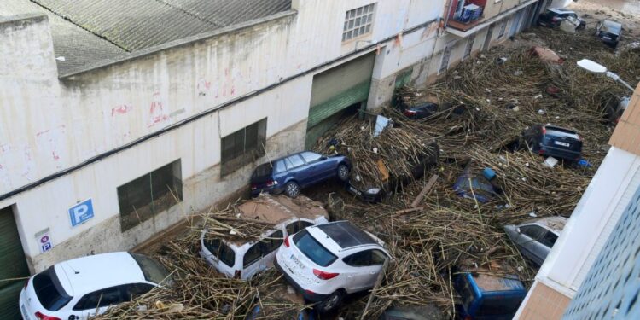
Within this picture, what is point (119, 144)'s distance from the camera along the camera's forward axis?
10828mm

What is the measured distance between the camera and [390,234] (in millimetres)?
12828

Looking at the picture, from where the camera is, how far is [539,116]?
2084 cm

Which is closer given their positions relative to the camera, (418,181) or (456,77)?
(418,181)

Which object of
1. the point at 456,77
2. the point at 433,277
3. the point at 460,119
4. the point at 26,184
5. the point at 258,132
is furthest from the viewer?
the point at 456,77

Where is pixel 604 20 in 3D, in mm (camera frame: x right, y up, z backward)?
(20083, 9876, -35062)

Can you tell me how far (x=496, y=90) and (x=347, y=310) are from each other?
15.4 m

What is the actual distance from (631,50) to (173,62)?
2912 centimetres

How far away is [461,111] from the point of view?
19734mm

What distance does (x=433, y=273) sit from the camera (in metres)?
11.3

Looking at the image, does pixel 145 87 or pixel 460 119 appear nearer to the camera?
pixel 145 87

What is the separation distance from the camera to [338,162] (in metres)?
15.9

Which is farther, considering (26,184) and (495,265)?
(495,265)

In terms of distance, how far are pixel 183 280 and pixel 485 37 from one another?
76.5 feet

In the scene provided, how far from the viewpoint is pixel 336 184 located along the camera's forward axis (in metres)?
16.6

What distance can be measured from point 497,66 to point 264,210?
17.4 m

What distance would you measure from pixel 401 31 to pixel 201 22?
26.8 feet

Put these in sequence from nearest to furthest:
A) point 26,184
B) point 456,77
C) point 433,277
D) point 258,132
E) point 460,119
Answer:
point 26,184
point 433,277
point 258,132
point 460,119
point 456,77

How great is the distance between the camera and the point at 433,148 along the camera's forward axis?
1680 cm

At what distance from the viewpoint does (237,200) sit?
14.2 meters

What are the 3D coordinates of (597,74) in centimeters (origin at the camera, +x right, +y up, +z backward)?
(1361, 418, -2434)

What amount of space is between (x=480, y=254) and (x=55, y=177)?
31.2 ft

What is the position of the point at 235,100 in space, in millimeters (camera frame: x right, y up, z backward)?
(-2274, 1600, -13305)
